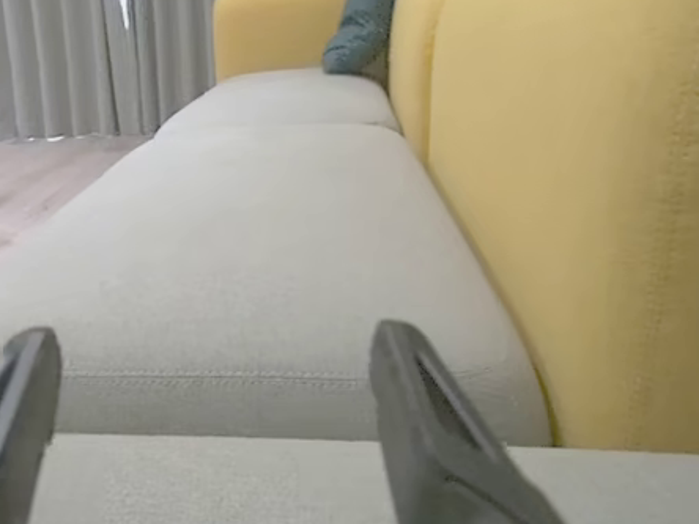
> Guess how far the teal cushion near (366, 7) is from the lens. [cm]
236.2
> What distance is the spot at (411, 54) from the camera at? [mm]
1747
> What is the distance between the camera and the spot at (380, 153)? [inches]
52.6
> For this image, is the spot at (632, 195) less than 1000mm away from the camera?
Yes.
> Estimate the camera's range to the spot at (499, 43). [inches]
36.3
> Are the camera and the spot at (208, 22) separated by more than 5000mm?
No.
